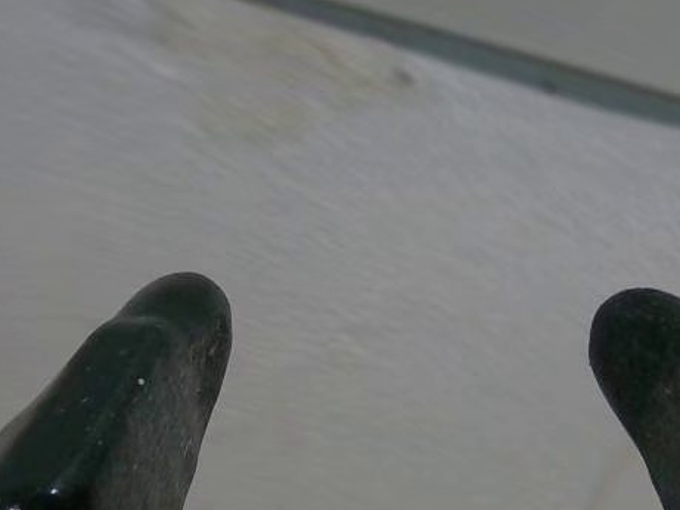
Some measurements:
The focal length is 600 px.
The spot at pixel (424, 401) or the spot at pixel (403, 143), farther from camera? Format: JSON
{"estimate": "spot at pixel (424, 401)"}

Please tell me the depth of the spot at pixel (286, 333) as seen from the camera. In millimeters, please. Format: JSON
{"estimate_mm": 255}

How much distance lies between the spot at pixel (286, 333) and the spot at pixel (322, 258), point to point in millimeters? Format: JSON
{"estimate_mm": 40}

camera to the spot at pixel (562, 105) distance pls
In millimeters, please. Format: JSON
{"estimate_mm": 206}

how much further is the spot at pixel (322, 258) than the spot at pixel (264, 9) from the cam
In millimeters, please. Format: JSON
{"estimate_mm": 51}

